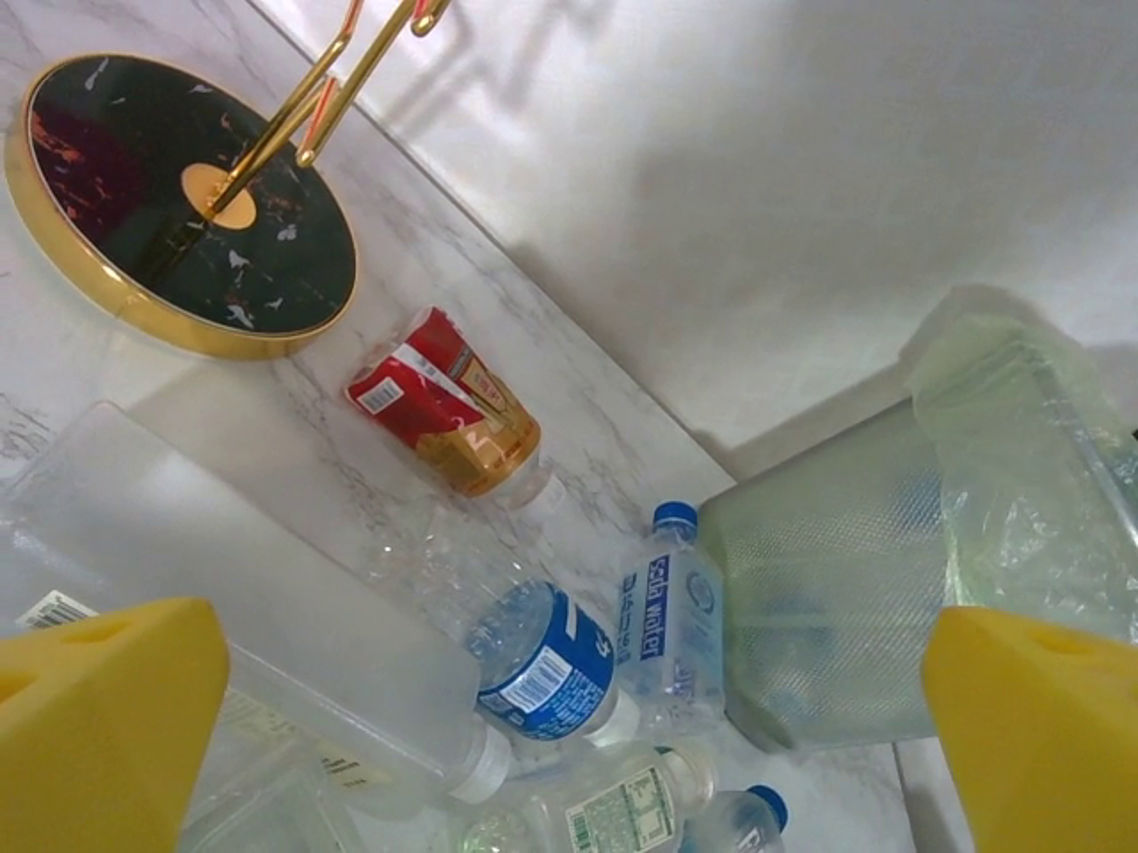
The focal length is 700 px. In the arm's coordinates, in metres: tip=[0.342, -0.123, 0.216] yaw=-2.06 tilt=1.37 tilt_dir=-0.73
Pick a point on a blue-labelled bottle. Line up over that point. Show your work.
Blue-labelled bottle: pixel (550, 663)
Where the gripper would land: (24, 840)
Offset right in the picture ≈ 0.151 m
Offset up in the picture ≈ 0.086 m
Picture right, in the arm's axes = (cos(yaw), sin(yaw)) = (cos(-2.06), sin(-2.06)) = (-0.470, -0.883)
Picture up, in the arm's axes = (-sin(yaw), cos(yaw)) = (0.883, -0.470)
Move = offset right * picture right + offset up * picture up = 0.151 * (-0.470, -0.883) + 0.086 * (0.883, -0.470) = (0.005, -0.174) m
Goal = tip + move = (0.342, -0.123) + (0.005, -0.174) = (0.347, -0.297) m
Length of the move = sqrt(0.005^2 + (-0.174)^2) = 0.174 m
Lined up already (within 0.02 m)? 0.174 >= 0.02, so no
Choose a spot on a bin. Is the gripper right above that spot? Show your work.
Bin: pixel (836, 605)
Where the gripper would land: (24, 840)
Offset right in the picture ≈ 0.354 m
Offset up in the picture ≈ 0.177 m
Picture right, in the arm's axes = (cos(yaw), sin(yaw)) = (cos(-2.06), sin(-2.06)) = (-0.470, -0.883)
Picture up, in the arm's axes = (-sin(yaw), cos(yaw)) = (0.883, -0.470)
Move = offset right * picture right + offset up * picture up = 0.354 * (-0.470, -0.883) + 0.177 * (0.883, -0.470) = (-0.010, -0.396) m
Goal = tip + move = (0.342, -0.123) + (-0.010, -0.396) = (0.332, -0.519) m
Length of the move = sqrt((-0.010)^2 + (-0.396)^2) = 0.396 m
Lined up (within 0.02 m)? 0.396 >= 0.02, so no
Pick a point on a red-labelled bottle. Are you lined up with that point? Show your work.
Red-labelled bottle: pixel (434, 402)
Where the gripper would land: (24, 840)
Offset right in the picture ≈ 0.072 m
Offset up in the picture ≈ 0.195 m
Picture right, in the arm's axes = (cos(yaw), sin(yaw)) = (cos(-2.06), sin(-2.06)) = (-0.470, -0.883)
Picture up, in the arm's axes = (-sin(yaw), cos(yaw)) = (0.883, -0.470)
Move = offset right * picture right + offset up * picture up = 0.072 * (-0.470, -0.883) + 0.195 * (0.883, -0.470) = (0.138, -0.155) m
Goal = tip + move = (0.342, -0.123) + (0.138, -0.155) = (0.480, -0.278) m
Length of the move = sqrt(0.138^2 + (-0.155)^2) = 0.208 m
Lined up (within 0.02 m)? 0.208 >= 0.02, so no
